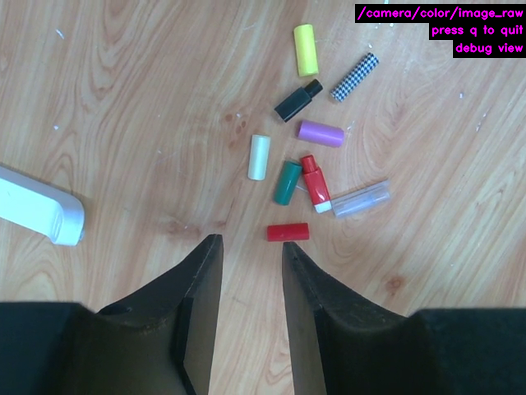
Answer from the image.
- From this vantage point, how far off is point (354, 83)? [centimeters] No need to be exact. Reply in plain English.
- The estimated depth of point (354, 83) from the camera is 23 cm.
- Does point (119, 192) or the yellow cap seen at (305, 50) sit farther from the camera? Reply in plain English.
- As for point (119, 192) and the yellow cap seen at (305, 50), the farther away is point (119, 192).
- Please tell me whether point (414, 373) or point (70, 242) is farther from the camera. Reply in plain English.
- As for point (414, 373) and point (70, 242), the farther away is point (70, 242).
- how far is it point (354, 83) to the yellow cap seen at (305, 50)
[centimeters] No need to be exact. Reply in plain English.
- distance from point (354, 83) to the yellow cap seen at (305, 50) is roughly 4 cm
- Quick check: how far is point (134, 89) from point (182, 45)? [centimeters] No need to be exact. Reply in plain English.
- The actual distance between point (134, 89) and point (182, 45) is close to 5 cm.
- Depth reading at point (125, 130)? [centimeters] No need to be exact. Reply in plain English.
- Looking through the camera, point (125, 130) is about 25 cm away.
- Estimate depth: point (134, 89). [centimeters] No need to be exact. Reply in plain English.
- From where the picture was taken, point (134, 89) is about 25 cm away.
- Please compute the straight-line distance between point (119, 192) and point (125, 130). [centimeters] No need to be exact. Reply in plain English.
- A string stretched from point (119, 192) to point (125, 130) would measure 5 cm.
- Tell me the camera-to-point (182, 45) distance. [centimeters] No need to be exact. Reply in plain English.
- Point (182, 45) appears at a camera distance of 24 cm.
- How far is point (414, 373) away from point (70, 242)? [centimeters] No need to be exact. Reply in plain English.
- Measured point to point, point (414, 373) and point (70, 242) are 26 cm apart.
